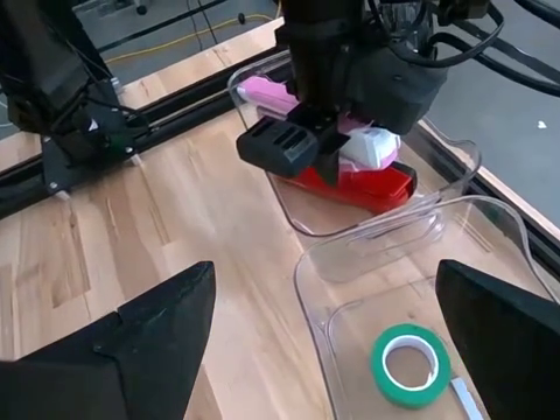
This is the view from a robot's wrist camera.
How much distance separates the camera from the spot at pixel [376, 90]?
The depth is 0.257 metres.
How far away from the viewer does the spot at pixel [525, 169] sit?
About 1.405 metres from the camera.
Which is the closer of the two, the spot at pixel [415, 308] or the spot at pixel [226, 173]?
The spot at pixel [415, 308], I think.
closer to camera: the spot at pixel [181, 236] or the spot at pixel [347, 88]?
The closer one is the spot at pixel [347, 88].
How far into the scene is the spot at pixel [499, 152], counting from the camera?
It's 1.477 metres away.
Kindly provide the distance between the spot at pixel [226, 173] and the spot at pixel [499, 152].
Somewhere around 1.382 metres.
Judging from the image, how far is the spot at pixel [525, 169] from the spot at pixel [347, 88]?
Roughly 1.450 metres in a straight line.
